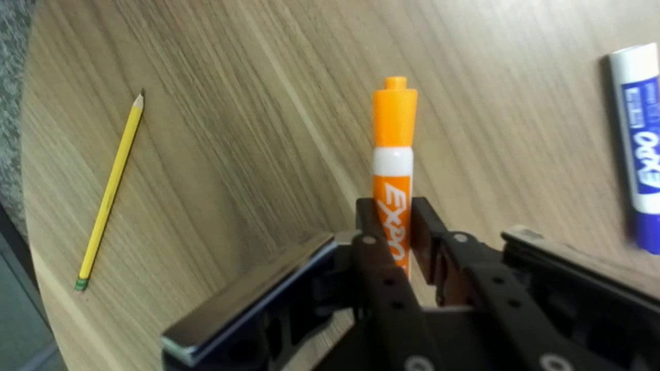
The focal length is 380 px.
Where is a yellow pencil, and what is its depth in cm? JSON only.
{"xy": [111, 191], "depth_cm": 28.4}
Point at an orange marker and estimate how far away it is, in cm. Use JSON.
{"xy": [394, 165], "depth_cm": 16.5}
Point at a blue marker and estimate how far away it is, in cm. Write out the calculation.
Position in the image: (642, 149)
Opposite edges: (633, 46), (633, 234)
Apparent span = 234 - 46 = 188 px
Actual span ~ 11.3 cm
Distance from the camera = focal length * actual span / apparent span = 380 * 11.3 / 188 = 22.8 cm
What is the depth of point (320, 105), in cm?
24.4
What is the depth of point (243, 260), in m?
0.285
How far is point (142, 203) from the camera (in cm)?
28.5
